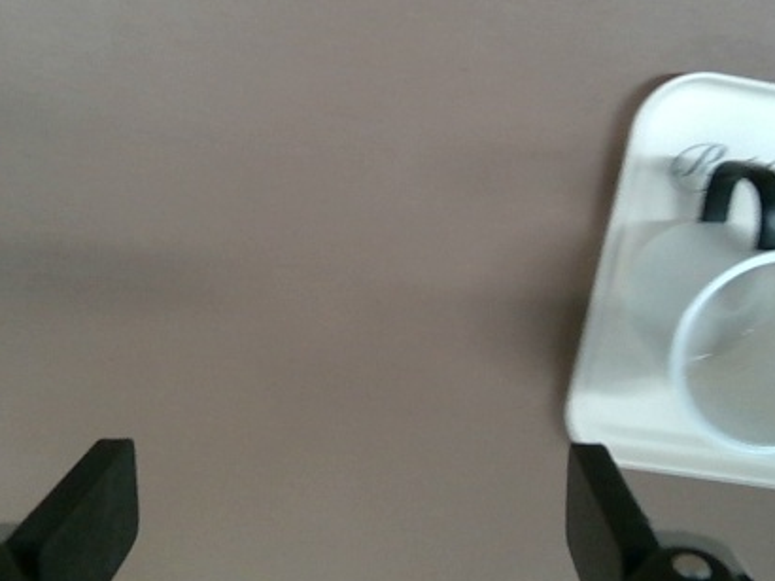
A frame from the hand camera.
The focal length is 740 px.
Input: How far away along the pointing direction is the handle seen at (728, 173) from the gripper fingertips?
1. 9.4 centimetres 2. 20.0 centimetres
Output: 2
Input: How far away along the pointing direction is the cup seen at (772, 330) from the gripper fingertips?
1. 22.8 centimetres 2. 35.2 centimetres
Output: 1
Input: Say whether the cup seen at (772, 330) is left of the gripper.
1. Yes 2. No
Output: 2
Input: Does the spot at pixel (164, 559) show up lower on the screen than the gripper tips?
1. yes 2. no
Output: 1
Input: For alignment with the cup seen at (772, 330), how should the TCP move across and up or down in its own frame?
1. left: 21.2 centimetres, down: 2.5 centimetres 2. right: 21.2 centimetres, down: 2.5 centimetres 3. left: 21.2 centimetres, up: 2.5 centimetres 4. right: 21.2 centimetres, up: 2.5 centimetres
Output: 2
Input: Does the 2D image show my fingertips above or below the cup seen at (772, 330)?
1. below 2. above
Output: 1
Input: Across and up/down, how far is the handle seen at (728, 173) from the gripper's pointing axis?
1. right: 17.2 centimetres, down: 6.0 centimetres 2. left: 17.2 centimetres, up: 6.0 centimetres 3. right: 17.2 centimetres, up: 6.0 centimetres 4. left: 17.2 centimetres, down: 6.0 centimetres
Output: 3
